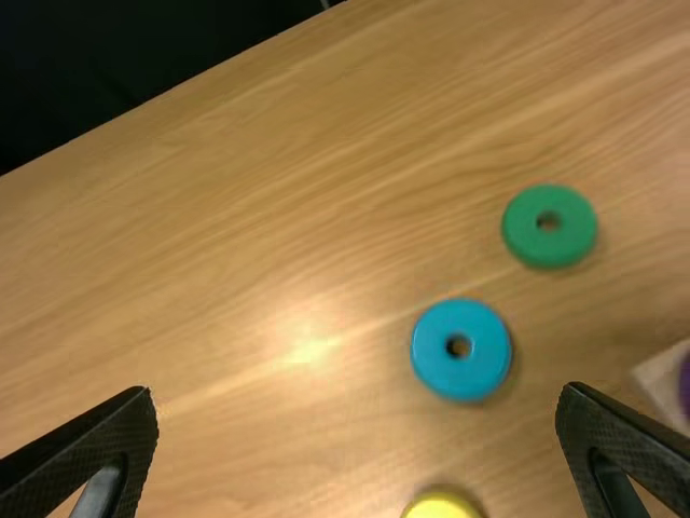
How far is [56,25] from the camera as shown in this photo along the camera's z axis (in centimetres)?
47.1

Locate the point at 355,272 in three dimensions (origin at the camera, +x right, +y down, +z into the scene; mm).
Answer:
(5, 12, 316)

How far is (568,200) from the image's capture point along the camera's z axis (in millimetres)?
272

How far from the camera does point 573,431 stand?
7.4cm

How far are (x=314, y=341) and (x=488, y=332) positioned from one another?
0.396 ft

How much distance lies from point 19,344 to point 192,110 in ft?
0.916

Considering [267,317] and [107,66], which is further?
[107,66]

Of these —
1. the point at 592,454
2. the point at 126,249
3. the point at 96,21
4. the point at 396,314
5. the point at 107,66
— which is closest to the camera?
the point at 592,454

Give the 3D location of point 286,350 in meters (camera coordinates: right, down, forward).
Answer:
(-0.045, 0.068, 0.306)

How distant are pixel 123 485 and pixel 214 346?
0.265 metres

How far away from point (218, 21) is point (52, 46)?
0.634ft

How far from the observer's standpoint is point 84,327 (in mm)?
368

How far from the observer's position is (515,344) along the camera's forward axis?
26.4 cm

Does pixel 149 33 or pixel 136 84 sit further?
pixel 136 84

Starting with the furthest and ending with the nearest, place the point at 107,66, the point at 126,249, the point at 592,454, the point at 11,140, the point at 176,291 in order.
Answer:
the point at 11,140
the point at 107,66
the point at 126,249
the point at 176,291
the point at 592,454

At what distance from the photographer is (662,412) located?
0.227 m

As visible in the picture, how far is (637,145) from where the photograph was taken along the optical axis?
294 mm

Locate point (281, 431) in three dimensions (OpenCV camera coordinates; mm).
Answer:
(-45, 117, 283)

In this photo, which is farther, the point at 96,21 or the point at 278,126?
the point at 96,21

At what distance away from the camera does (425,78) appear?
1.224 ft

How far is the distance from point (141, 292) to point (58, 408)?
112 millimetres

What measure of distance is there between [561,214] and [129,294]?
0.349 meters

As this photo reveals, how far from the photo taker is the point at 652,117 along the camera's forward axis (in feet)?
0.982
